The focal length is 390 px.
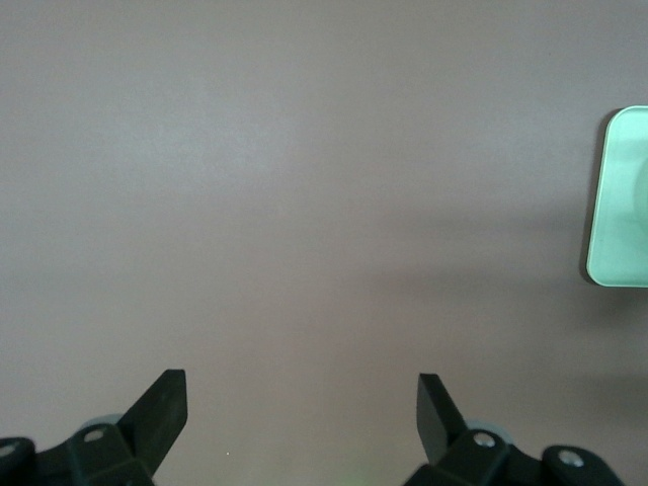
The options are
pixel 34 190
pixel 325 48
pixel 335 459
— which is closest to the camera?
pixel 325 48

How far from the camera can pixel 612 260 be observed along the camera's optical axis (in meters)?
0.596

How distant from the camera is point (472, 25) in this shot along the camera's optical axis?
548mm

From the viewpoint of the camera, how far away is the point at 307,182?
0.587 m

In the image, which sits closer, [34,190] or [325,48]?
[325,48]

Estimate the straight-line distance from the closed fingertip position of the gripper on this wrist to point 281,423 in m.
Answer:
0.543

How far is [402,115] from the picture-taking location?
57.0 cm

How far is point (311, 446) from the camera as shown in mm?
657

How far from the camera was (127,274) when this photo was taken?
613 mm

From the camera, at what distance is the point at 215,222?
598 millimetres

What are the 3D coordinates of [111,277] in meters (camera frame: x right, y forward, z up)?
(-0.339, 0.614, -0.048)

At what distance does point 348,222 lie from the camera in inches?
23.46

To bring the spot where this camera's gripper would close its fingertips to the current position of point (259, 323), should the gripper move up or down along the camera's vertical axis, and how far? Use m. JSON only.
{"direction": "down", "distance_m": 0.059}

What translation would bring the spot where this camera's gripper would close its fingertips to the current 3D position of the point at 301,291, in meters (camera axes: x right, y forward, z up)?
(-0.030, 0.450, -0.006)

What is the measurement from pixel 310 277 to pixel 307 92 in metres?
0.275

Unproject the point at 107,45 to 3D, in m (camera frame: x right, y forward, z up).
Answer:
(-0.314, 0.556, 0.289)

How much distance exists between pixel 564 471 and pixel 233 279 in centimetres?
55.8

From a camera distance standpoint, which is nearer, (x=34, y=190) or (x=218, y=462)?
(x=34, y=190)

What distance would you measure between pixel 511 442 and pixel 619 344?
0.235m

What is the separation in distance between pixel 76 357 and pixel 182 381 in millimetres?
619

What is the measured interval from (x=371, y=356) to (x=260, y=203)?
29.9cm

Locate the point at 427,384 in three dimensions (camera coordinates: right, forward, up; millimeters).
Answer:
(36, 140, -49)

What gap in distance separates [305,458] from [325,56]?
63.9 cm

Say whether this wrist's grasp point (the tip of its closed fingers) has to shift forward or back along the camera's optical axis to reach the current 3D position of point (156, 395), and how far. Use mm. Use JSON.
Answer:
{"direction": "back", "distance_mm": 36}

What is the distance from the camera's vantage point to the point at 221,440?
2.159ft

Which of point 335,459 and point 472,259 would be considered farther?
point 335,459

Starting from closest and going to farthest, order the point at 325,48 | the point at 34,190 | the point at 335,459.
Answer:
the point at 325,48 < the point at 34,190 < the point at 335,459
